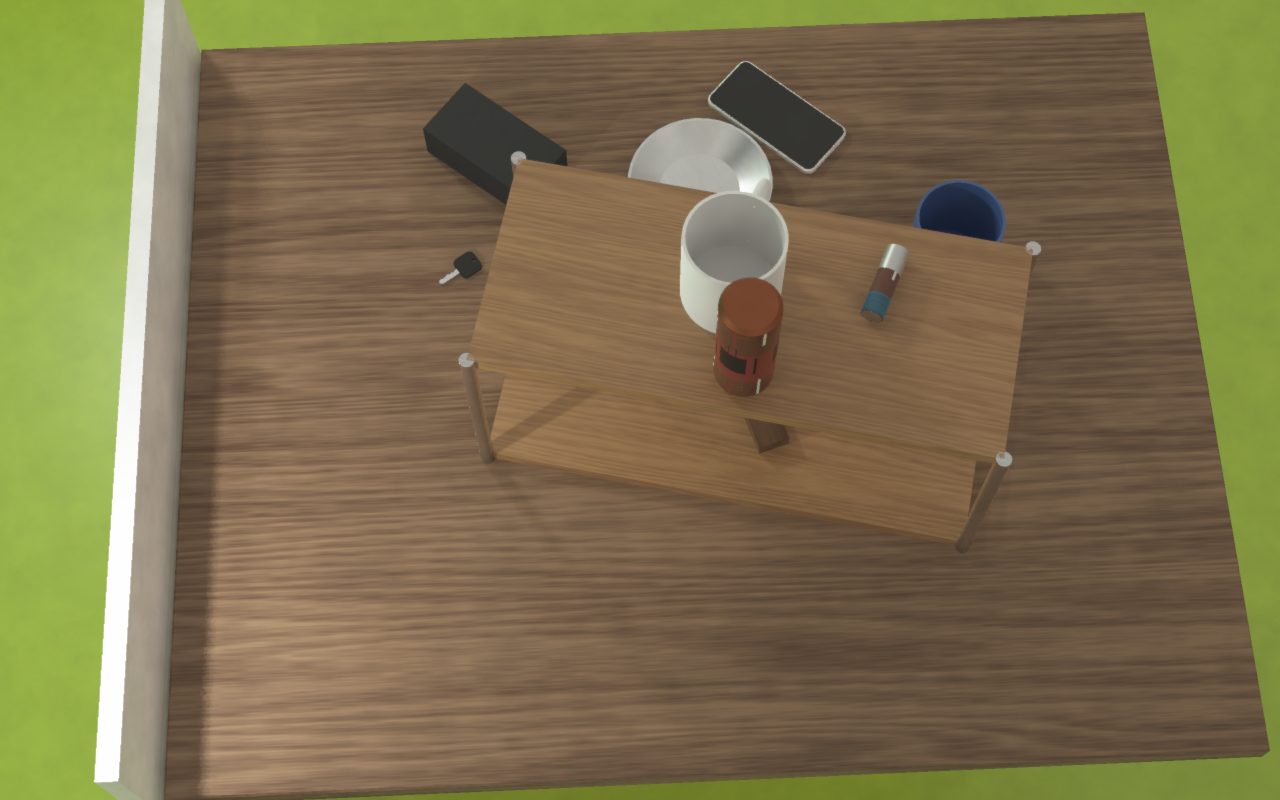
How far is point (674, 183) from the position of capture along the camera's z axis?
79.61 inches

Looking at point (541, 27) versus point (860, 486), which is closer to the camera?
point (860, 486)

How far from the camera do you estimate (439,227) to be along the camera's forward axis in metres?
2.01

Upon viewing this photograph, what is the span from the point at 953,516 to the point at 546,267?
0.47 m

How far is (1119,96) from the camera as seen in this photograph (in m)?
2.06

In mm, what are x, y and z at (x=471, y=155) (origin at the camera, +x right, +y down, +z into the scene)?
(-173, -251, 1984)

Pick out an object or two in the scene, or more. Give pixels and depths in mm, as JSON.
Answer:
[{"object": "box", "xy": [485, 141], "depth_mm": 1991}, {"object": "battery", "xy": [885, 283], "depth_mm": 1692}]

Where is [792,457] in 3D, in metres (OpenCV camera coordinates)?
(0.149, 0.056, 1.893)

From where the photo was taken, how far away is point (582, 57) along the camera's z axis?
2.09 metres

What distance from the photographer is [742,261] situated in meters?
1.72

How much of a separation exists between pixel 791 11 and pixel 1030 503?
4.293ft

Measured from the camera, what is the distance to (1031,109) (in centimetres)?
205.9

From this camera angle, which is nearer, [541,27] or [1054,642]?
[1054,642]

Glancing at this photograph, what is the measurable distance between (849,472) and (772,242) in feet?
1.01

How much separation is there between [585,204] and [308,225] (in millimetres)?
395

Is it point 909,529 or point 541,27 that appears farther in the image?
point 541,27

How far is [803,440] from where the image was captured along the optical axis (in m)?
1.90

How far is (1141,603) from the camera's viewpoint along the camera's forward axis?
185.0 cm
